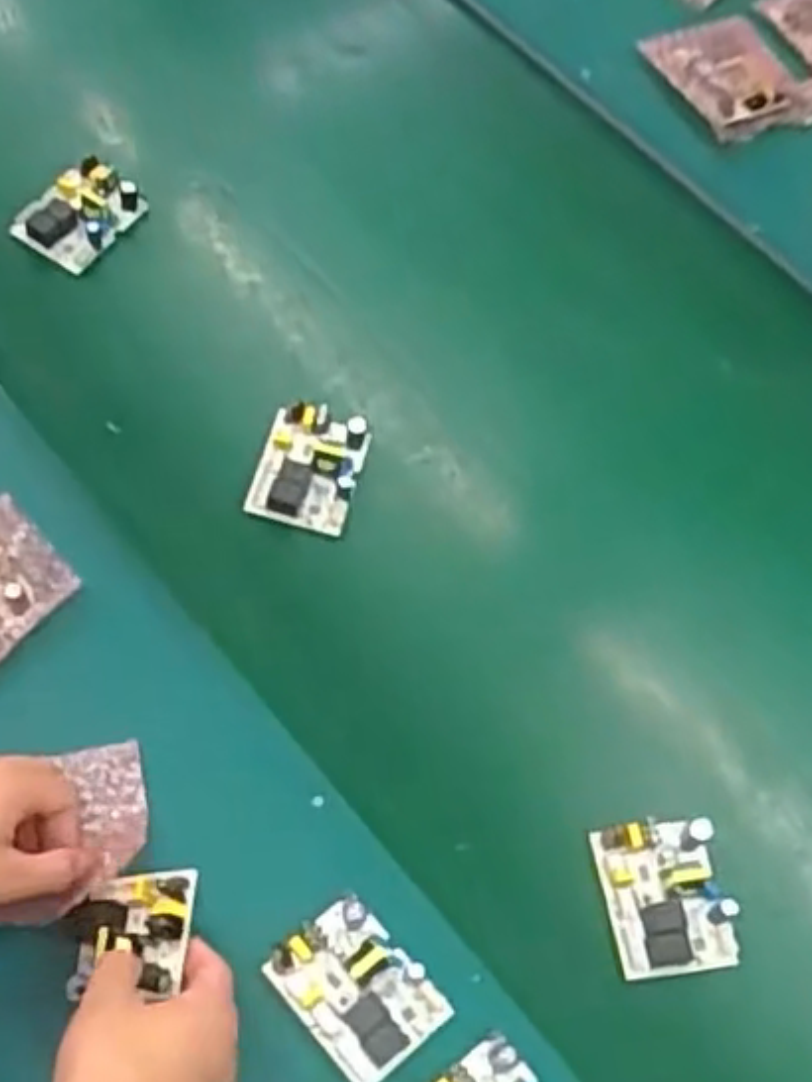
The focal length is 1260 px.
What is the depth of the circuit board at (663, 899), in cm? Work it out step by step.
Edge pixels: (649, 821), (689, 974)
True size ≈ 8.7 cm
Apparent size = √((689 - 649)² + (974 - 821)²) = 158 px
Distance from the camera = focal length · true size / apparent size = 1260 · 8.7 / 158 = 69.4 cm
